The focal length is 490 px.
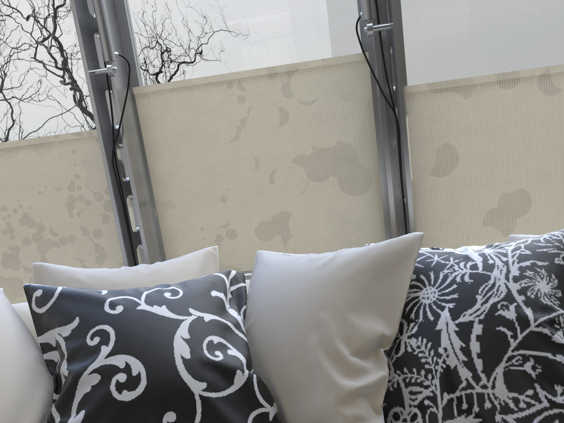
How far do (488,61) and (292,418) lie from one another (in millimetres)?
2141

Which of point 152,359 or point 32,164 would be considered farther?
point 32,164

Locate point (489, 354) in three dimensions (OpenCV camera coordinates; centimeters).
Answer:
(44, 31, 104)

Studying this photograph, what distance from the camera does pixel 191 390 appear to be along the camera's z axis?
3.44ft

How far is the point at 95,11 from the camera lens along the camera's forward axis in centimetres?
243

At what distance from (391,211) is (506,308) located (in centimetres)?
147

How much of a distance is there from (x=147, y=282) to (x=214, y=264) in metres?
0.27

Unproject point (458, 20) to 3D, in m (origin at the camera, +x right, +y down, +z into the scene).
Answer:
(0.90, -0.98, 2.50)

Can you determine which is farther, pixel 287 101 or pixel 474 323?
pixel 287 101

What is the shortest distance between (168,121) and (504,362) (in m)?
2.19

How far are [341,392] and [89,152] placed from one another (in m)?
2.28

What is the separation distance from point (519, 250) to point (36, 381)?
3.75ft

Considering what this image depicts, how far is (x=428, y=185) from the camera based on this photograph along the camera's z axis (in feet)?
8.64

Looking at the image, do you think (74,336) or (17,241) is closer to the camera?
(74,336)

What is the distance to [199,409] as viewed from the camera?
104 cm

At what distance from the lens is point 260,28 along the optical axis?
2.63 meters

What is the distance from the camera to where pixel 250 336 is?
50.5 inches

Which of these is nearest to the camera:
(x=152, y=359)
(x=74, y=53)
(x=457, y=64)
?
(x=152, y=359)

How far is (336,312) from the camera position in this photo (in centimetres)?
117

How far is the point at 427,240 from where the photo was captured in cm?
270

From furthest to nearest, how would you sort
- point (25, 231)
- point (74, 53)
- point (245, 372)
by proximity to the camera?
point (25, 231)
point (74, 53)
point (245, 372)

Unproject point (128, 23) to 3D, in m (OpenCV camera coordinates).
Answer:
(-0.85, -1.03, 2.68)

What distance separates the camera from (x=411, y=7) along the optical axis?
2.52 m
